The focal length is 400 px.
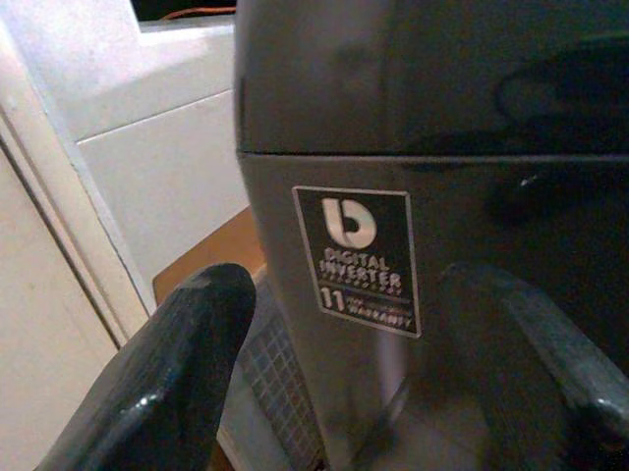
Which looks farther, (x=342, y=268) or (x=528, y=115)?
(x=342, y=268)

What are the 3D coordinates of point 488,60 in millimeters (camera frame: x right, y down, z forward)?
(42, -44, 99)

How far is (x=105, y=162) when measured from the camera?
18.12 inches

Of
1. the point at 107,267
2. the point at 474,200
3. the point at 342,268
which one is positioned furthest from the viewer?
the point at 107,267

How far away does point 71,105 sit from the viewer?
0.430 meters

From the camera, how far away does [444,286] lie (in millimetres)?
107

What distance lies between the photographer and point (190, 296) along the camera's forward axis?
7.5 cm

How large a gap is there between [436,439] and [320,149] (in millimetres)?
147

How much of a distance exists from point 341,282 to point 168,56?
498 millimetres

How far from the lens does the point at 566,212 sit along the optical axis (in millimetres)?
102

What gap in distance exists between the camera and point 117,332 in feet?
1.650

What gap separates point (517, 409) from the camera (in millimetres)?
70

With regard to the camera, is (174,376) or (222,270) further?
(222,270)

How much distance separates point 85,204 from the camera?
1.463 feet

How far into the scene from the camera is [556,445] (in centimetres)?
6.1

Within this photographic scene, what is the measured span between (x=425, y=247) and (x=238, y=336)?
0.069 metres

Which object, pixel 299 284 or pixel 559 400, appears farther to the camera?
pixel 299 284

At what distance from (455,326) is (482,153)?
0.154 ft

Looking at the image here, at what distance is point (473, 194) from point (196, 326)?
0.084 m

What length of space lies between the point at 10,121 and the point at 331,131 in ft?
1.357

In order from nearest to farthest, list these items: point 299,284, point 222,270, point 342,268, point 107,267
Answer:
point 222,270 → point 342,268 → point 299,284 → point 107,267

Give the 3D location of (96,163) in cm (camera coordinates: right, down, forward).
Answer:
(-25.7, -8.5, 45.2)

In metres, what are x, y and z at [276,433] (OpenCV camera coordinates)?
(-0.071, 0.313, 0.634)
